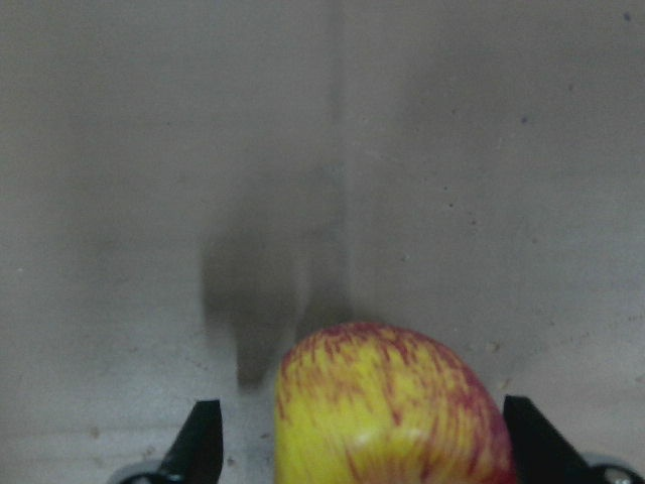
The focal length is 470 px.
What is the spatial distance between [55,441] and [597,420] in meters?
0.190

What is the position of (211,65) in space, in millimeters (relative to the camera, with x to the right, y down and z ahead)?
(-37, -55, 148)

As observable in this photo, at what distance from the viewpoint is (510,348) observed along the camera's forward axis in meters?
0.163

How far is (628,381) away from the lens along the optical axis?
16.7cm

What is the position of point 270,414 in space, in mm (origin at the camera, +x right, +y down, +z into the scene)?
(-20, 61, 161)

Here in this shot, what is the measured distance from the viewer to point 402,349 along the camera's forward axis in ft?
0.407

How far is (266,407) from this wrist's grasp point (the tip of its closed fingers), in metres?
0.032

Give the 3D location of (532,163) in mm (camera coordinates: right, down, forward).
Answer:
(69, -25, 157)

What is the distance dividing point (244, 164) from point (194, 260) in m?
0.036

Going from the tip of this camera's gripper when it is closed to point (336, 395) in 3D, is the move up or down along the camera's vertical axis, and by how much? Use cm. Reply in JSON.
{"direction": "up", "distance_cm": 2.1}

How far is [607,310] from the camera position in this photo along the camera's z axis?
0.537 feet

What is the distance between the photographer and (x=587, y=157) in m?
0.158

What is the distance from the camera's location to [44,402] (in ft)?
0.512

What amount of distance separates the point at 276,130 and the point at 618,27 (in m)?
0.119

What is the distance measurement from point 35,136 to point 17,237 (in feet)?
0.108

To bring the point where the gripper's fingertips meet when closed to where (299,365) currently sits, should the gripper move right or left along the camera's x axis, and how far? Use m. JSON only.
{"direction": "left", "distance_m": 0.019}

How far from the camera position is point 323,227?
15.5 centimetres

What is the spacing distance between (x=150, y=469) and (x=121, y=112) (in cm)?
11.7

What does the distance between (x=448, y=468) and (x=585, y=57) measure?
0.445 feet

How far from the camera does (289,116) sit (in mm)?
151

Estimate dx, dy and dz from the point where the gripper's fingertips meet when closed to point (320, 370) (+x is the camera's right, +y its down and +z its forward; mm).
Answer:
(-13, -26, -38)

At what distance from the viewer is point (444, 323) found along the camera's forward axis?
0.527ft
